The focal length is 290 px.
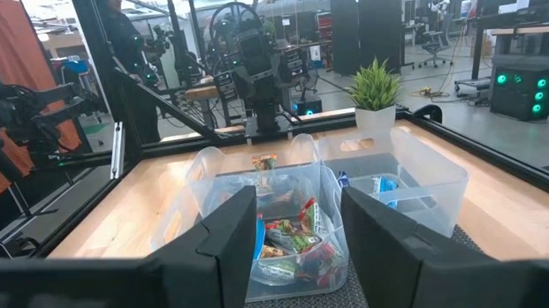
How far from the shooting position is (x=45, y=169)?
2.450 ft

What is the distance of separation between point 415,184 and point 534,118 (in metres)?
3.652

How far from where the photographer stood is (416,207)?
299 mm

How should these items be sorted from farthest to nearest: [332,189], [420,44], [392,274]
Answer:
[420,44] → [332,189] → [392,274]

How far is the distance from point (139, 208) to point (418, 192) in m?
0.444

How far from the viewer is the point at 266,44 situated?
1.839 ft

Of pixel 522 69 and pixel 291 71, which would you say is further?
pixel 522 69

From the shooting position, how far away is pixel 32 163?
743 millimetres

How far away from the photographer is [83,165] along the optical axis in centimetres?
75.7

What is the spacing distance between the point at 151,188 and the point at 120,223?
12.1 cm

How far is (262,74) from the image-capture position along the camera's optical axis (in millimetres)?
568

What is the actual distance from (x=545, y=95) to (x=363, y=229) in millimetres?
4016

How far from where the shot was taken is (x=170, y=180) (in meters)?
0.600

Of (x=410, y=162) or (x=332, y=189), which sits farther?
(x=410, y=162)

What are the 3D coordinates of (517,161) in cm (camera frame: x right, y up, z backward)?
(38.4, -1.3, -44.5)

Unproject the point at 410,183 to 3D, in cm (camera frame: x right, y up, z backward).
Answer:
(21.2, -4.5, -44.3)

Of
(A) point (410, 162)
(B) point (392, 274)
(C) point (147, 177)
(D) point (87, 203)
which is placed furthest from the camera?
(C) point (147, 177)

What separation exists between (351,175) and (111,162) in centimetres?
54.1

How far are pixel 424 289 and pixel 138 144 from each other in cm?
77.9

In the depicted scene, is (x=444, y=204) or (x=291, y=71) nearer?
(x=444, y=204)

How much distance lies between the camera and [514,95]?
311.6 centimetres

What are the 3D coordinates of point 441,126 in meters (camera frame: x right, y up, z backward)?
(0.376, 0.062, -0.638)

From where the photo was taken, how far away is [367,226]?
0.275 ft
